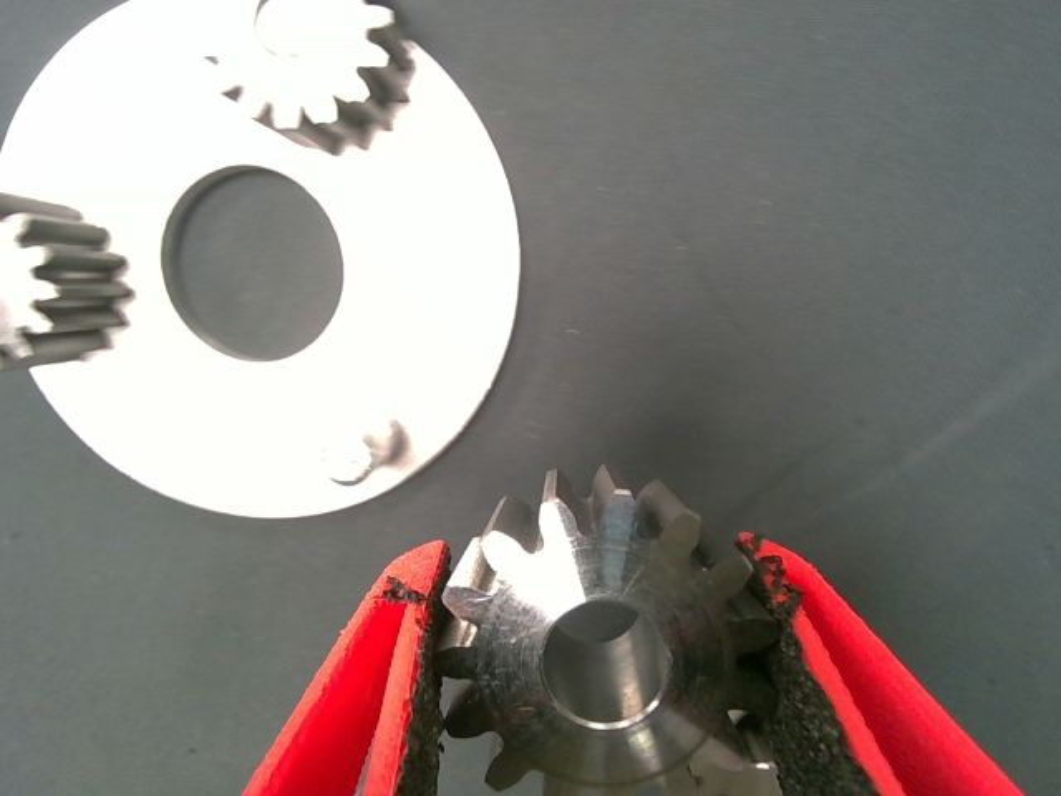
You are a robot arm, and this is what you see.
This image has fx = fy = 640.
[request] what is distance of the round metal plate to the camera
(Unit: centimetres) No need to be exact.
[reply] 16
